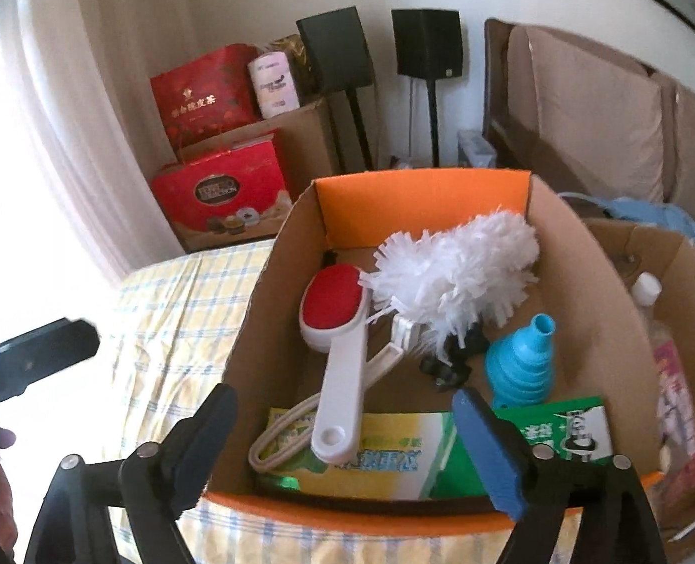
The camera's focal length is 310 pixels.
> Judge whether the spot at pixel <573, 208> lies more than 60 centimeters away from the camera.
No.
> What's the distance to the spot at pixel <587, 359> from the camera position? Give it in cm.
About 18 centimeters from the camera.
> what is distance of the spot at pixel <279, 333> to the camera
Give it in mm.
Approximately 227 millimeters.
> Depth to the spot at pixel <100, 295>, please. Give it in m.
0.43 meters from the camera.
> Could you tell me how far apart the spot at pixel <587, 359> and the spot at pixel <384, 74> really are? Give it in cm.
Just about 96 centimeters.
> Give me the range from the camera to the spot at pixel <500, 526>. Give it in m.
Somewhere near 0.08 meters.
